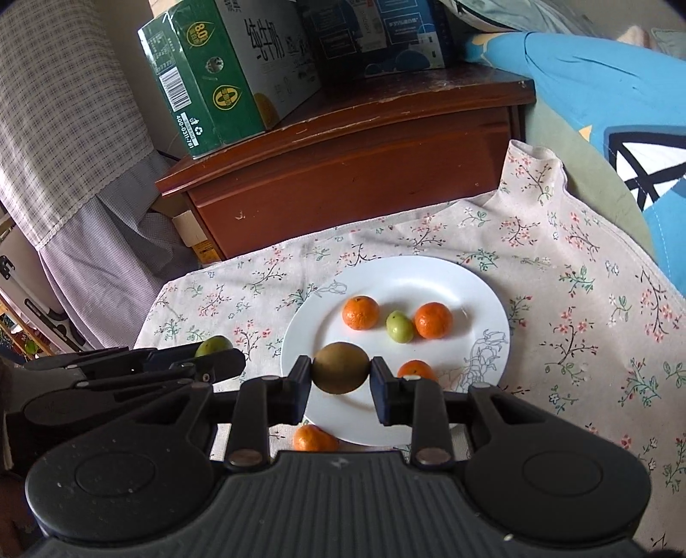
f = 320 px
Depth check: is the brown kiwi closer to or farther from the camera than the small green fruit at (399, 327) is? Answer closer or farther. closer
Would the small green fruit at (399, 327) be too wide to fit between fingers spread 0.05 m apart? Answer yes or no. no
